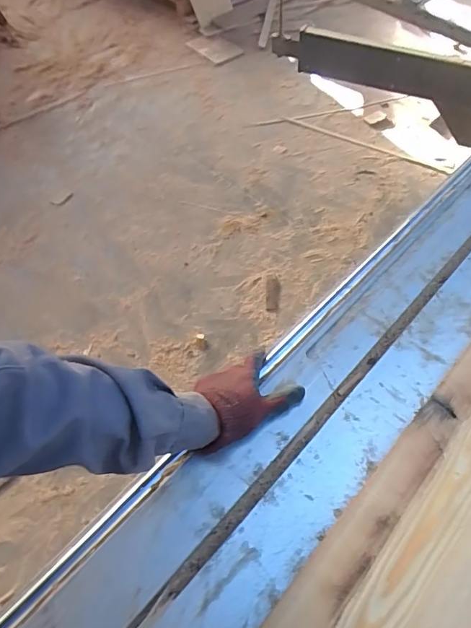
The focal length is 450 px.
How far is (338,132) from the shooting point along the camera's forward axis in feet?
7.512

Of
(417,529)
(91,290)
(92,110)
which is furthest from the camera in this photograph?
(92,110)

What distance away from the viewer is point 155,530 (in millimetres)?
528

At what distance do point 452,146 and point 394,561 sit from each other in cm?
219.1

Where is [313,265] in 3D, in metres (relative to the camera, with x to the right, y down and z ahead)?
(0.322, -0.195, 1.809)

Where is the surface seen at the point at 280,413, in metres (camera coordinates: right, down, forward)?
(0.063, 0.133, 0.595)

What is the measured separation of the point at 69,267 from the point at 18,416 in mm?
1543

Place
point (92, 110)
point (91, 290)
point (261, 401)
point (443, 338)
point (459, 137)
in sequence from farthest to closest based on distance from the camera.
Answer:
point (92, 110) > point (459, 137) > point (91, 290) > point (443, 338) > point (261, 401)

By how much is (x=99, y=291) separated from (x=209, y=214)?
1.870 feet

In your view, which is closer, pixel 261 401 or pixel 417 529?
pixel 417 529

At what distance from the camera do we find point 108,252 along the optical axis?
1.887 m

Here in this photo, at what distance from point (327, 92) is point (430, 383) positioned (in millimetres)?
2260

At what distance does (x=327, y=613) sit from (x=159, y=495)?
232 mm

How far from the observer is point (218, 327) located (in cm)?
167.6

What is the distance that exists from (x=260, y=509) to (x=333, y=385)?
0.635 ft

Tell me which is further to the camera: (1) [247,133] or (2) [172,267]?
(1) [247,133]

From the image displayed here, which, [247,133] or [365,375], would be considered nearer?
[365,375]

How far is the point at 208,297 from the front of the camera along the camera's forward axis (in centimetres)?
176.4

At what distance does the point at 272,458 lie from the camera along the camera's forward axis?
569 millimetres

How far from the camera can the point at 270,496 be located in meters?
0.539

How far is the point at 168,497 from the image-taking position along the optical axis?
548mm

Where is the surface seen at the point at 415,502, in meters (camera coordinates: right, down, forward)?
(0.203, 0.212, 0.478)

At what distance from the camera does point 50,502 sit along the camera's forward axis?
4.446ft
